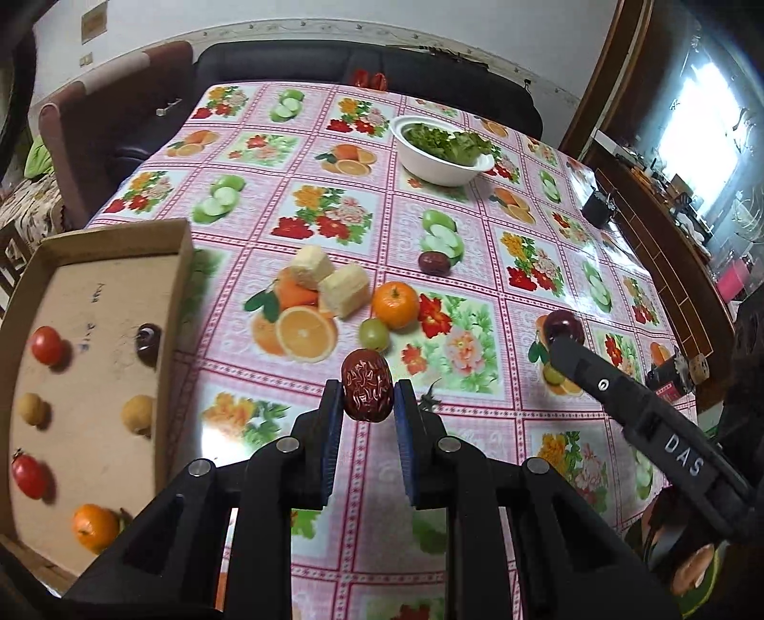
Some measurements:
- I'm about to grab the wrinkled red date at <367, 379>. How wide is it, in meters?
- 0.020 meters
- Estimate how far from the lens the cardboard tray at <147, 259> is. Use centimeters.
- 21.7 centimeters
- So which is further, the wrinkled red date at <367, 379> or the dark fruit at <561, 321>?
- the dark fruit
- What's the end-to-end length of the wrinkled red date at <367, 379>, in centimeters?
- 3.1 centimeters
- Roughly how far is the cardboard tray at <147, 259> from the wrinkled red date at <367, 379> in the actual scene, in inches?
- 9.5 inches
